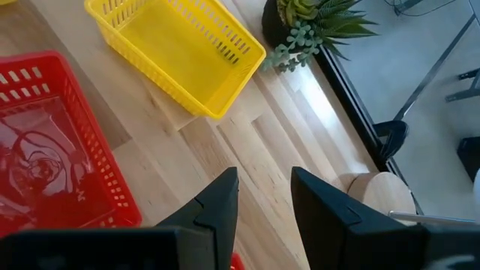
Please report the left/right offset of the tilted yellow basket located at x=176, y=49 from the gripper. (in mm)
Approximately 93 millimetres to the left.
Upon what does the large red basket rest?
A wooden tabletop
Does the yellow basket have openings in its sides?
Yes, it does
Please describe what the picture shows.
The picture shows a red basket, a yellow basket and a potted green plant on a wooden surface, with dark gripper fingers in the foreground.
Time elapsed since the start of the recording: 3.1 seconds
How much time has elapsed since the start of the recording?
The elapsed time is 3.1 seconds.
